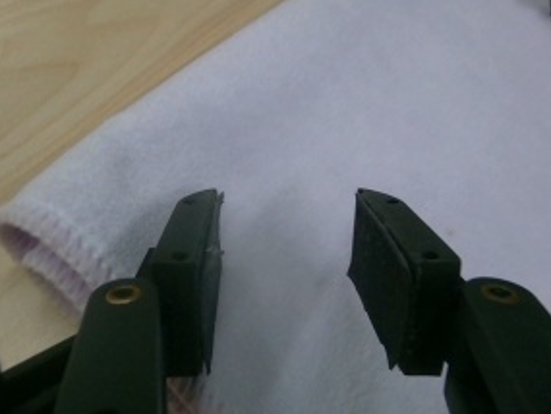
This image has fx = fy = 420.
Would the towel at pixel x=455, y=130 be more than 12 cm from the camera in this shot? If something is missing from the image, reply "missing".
yes
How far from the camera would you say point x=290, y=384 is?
roughly 9.6 cm
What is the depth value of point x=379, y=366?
roughly 10.2 cm
